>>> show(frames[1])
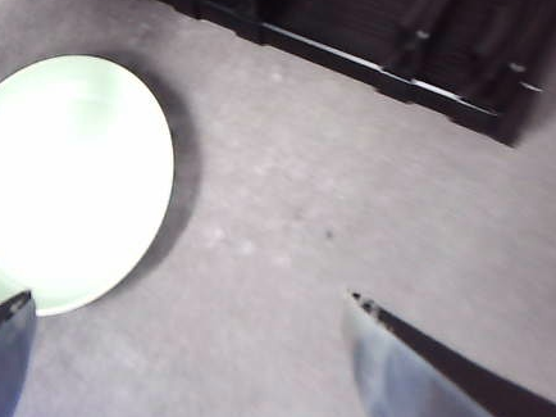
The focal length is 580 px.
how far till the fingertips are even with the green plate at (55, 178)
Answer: 318 mm
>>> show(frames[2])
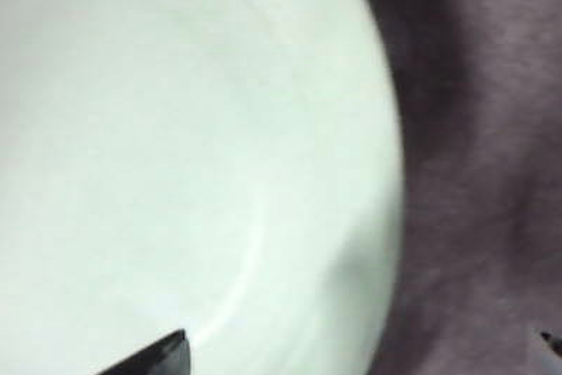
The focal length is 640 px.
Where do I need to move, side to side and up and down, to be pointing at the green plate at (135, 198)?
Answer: left by 68 mm, up by 13 mm
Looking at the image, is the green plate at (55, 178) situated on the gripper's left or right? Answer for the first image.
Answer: left
